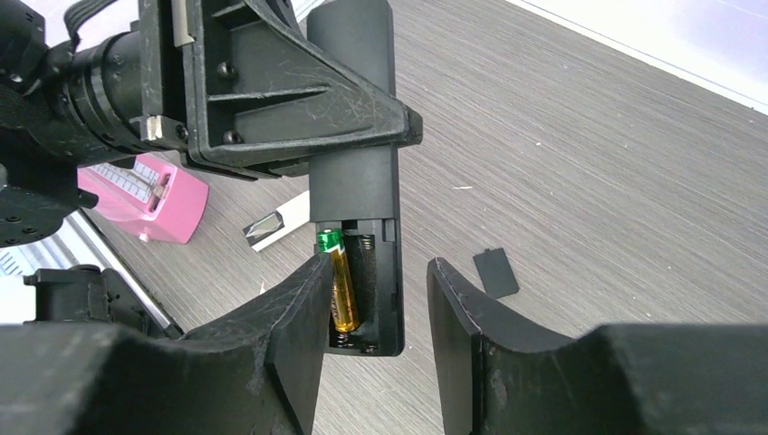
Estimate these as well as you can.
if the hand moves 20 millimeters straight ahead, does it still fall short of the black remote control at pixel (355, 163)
yes
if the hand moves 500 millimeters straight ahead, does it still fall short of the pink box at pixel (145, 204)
no
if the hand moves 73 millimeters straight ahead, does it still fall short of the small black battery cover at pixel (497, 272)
yes
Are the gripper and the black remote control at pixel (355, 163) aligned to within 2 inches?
yes
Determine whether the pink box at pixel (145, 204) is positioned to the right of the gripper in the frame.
no
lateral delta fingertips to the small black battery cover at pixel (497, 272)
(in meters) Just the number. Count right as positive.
+0.135
